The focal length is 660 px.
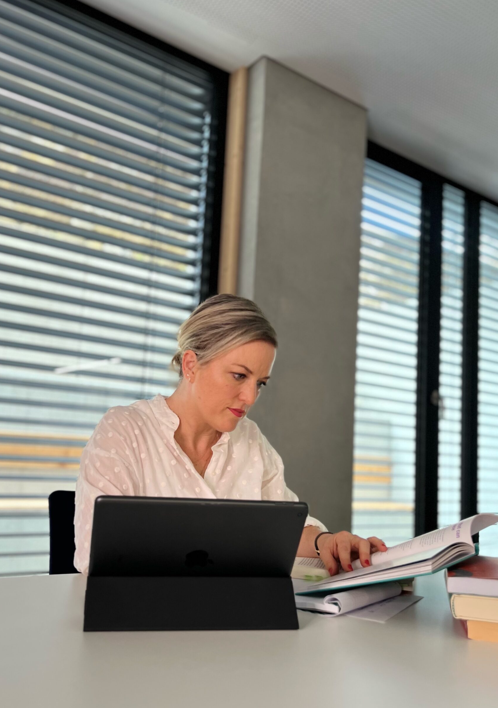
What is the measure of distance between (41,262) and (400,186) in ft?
7.26

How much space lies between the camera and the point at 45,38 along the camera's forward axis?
98.4 inches

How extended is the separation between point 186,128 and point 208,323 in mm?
1526

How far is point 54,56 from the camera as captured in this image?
252 cm

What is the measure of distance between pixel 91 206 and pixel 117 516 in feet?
6.42

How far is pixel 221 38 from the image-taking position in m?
2.78

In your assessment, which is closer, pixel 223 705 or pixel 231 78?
pixel 223 705

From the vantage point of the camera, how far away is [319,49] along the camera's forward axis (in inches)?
110

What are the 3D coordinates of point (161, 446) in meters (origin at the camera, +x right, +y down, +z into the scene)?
(-0.21, 0.22, 1.59)

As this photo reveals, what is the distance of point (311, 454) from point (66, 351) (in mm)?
1139

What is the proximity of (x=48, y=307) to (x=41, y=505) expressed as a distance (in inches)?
28.0

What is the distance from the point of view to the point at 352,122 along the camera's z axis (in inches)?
127

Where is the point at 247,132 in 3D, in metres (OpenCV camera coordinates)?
(-0.01, -0.99, 2.96)

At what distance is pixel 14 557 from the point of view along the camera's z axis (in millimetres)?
2265

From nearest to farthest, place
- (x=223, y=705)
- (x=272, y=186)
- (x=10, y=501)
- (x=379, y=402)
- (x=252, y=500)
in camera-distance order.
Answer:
(x=223, y=705) < (x=252, y=500) < (x=10, y=501) < (x=272, y=186) < (x=379, y=402)

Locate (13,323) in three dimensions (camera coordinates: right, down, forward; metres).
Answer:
(-0.83, -0.11, 2.33)

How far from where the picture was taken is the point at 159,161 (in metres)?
2.79

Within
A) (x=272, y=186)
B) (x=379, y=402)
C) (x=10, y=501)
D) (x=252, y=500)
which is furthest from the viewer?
(x=379, y=402)

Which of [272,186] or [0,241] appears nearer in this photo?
[0,241]

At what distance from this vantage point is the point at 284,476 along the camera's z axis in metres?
2.73

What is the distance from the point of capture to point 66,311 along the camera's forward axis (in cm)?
246

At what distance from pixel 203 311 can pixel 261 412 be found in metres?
1.05

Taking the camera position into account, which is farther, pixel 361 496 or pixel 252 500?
pixel 361 496
